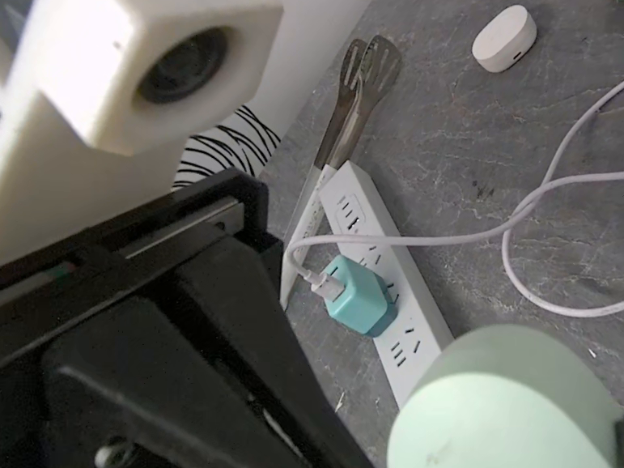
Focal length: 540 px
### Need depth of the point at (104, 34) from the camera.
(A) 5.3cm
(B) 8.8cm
B

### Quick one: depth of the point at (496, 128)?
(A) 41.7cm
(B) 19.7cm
A

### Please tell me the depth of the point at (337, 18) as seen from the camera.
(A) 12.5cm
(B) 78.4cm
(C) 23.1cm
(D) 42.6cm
B

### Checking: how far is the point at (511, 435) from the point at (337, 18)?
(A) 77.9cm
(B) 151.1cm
A

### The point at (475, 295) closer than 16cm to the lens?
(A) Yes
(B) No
B

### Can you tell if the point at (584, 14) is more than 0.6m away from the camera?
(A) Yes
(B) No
B

